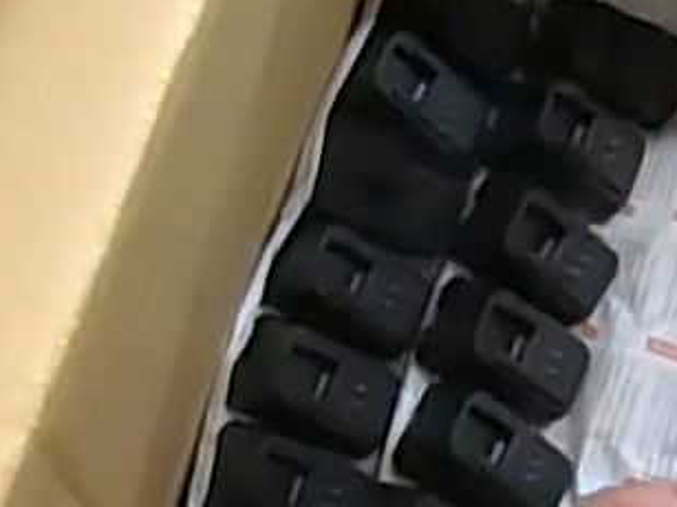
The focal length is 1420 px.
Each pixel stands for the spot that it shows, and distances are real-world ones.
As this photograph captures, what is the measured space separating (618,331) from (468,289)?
0.07 meters

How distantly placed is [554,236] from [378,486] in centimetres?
12.4

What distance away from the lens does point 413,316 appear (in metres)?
0.60

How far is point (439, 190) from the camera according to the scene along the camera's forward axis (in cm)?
59.8

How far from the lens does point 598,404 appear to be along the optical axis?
594 millimetres

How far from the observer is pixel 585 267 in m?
0.60

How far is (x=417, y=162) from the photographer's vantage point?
594mm

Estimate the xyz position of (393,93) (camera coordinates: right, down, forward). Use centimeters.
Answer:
(2.3, -6.7, 59.4)

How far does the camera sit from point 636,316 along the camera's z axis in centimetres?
60.1

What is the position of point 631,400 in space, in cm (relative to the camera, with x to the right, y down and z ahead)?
(12.1, 6.1, 59.4)

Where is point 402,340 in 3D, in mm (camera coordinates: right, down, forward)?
(27, 36, 594)

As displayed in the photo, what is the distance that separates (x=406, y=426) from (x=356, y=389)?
0.086ft

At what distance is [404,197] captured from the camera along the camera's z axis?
1.950ft

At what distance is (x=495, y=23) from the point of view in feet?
2.00

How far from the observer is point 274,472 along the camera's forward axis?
557 mm

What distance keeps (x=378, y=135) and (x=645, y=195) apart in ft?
0.41

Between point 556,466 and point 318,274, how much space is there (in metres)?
0.12

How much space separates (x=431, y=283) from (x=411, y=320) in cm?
1.9
